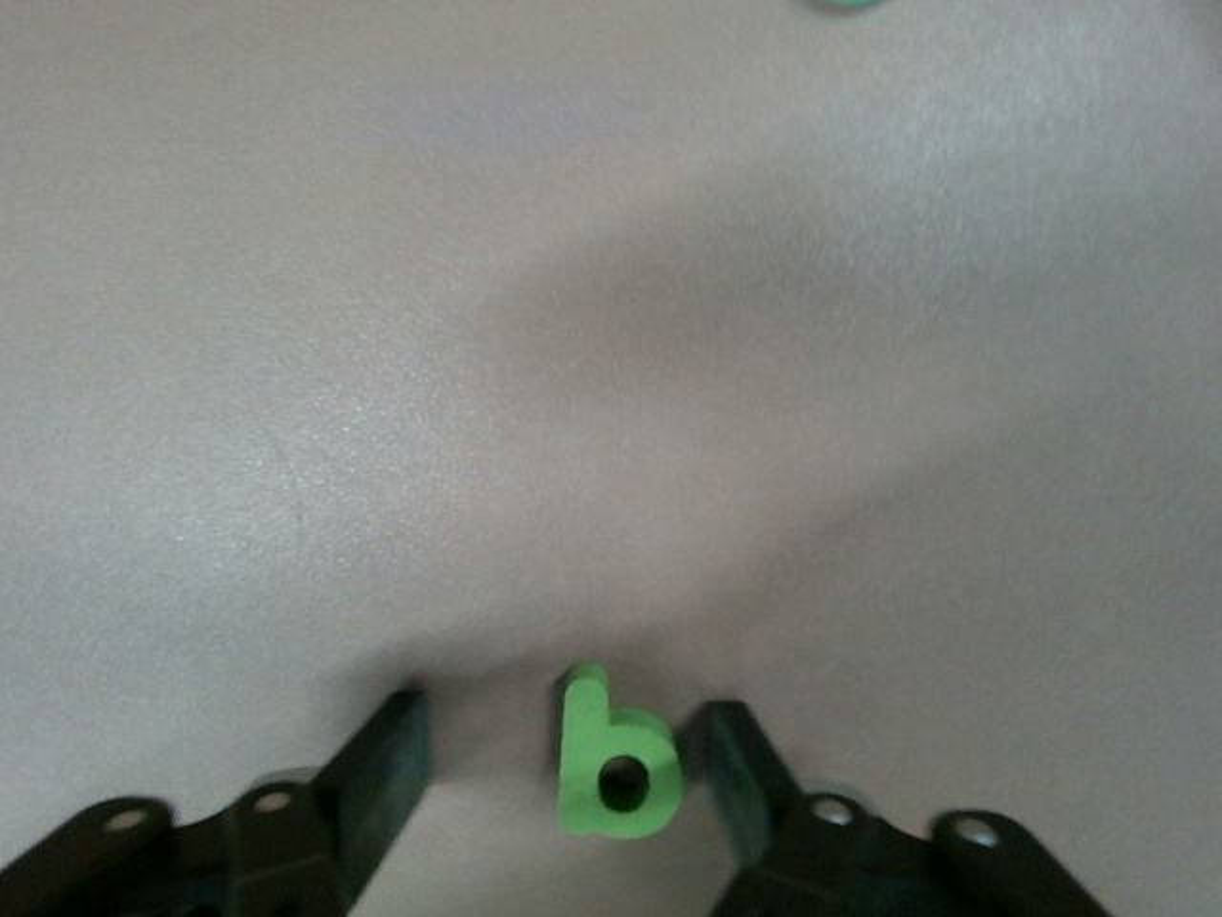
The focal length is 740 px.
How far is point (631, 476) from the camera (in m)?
0.142
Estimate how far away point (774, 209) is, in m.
0.135
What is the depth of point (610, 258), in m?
0.137
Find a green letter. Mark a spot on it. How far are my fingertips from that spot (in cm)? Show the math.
Where the fingertips would meet: at (570, 746), depth ≈ 16.4 cm
Green letter: at (621, 778), depth ≈ 14.8 cm
Ahead = object depth - fingertip depth = 14.8 - 16.4 = -1.6 cm
Right of the fingertips ≈ 1.1 cm
Down from the fingertips ≈ 0.0 cm
Straight-line distance = sqrt(ahead^2 + right^2 + down^2) = sqrt((-1.6)^2 + 1.1^2 + 0.0^2) = 1.9 cm
